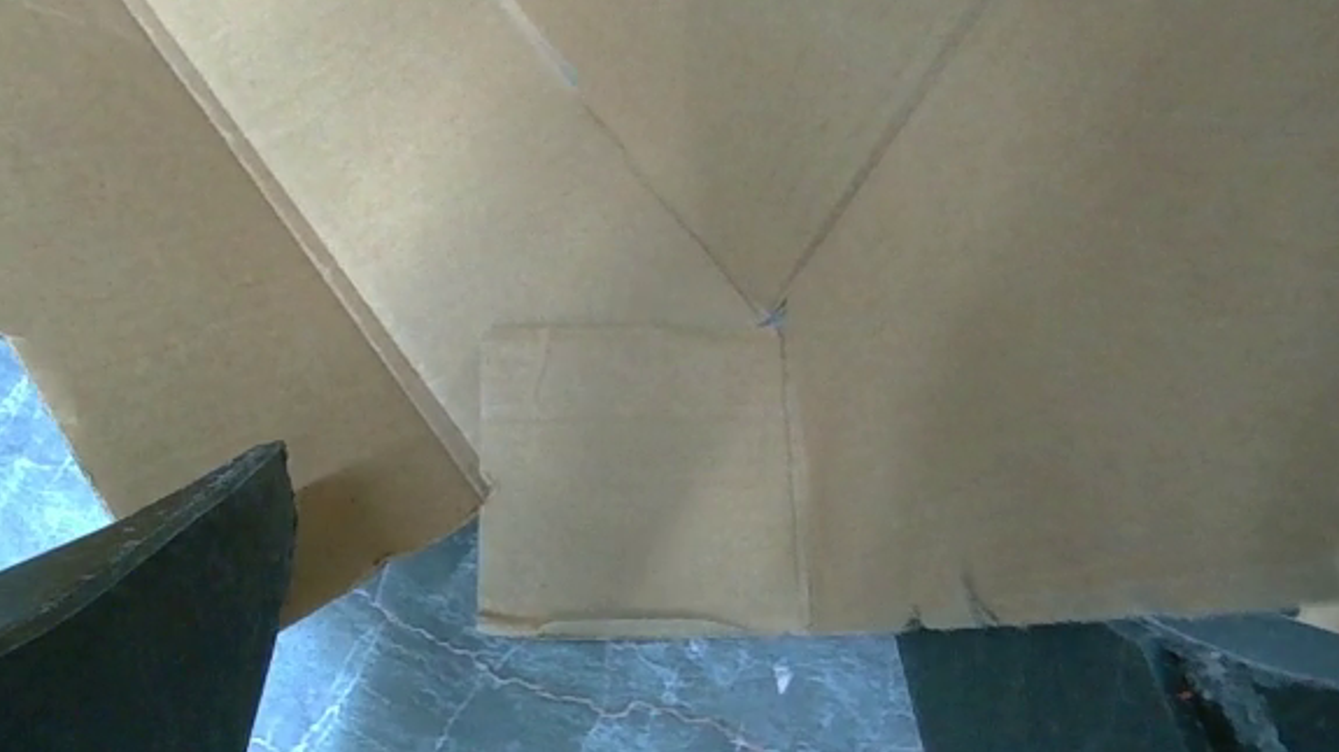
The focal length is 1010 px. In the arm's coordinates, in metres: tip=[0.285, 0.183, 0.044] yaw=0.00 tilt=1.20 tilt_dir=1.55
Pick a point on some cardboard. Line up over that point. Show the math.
Cardboard: at (532, 89)
Where the gripper would land: (573, 499)
Error right in the picture ~ -0.008 m
Error up in the picture ~ 0.083 m
Picture right, in the arm's axes = (cos(yaw), sin(yaw)) = (cos(0.00), sin(0.00)) = (1.000, 0.000)
Picture up, in the arm's axes = (-sin(yaw), cos(yaw)) = (0.000, 1.000)
Move = error right * picture right + error up * picture up = -0.008 * (1.000, 0.000) + 0.083 * (0.000, 1.000) = (-0.008, 0.083) m
New position = tip + move = (0.285, 0.183) + (-0.008, 0.083) = (0.277, 0.266) m
Distance to move = sqrt((-0.008)**2 + 0.083**2) = 0.083 m
Lined up before the move (within 0.02 m)? 0.083 >= 0.02, so no
